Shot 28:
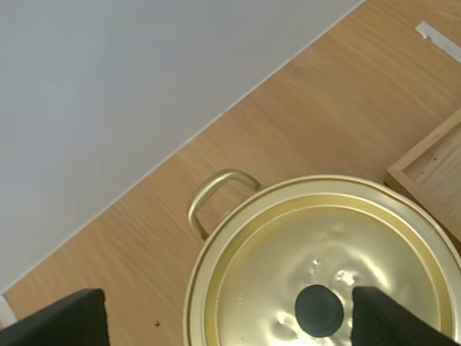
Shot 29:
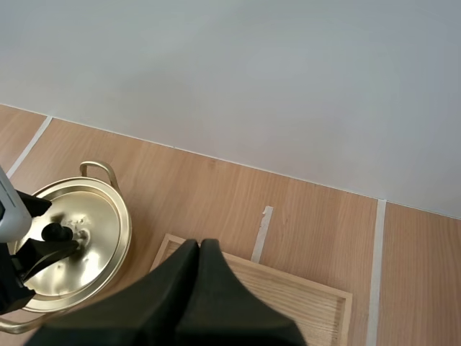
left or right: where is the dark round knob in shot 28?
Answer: right
